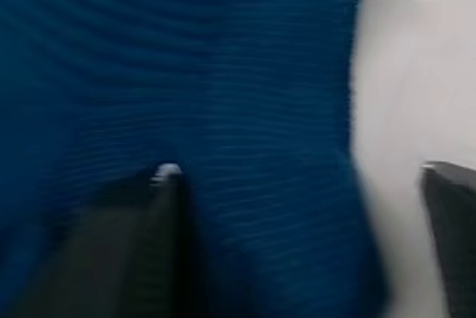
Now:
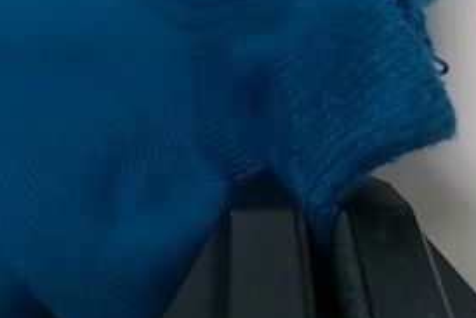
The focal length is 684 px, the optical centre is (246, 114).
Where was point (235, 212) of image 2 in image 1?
on the gripper
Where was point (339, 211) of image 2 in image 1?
on the gripper
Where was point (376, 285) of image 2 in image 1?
on the gripper
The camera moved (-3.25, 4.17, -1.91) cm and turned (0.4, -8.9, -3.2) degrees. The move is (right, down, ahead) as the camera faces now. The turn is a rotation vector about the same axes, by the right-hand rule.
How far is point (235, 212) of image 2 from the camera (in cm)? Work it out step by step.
Same point in image 1: it moves with the camera, so can't triangulate
Depth by eye ≈ 7.3 cm
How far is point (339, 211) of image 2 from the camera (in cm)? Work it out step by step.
Same point in image 1: it moves with the camera, so can't triangulate
Depth by eye ≈ 7.5 cm
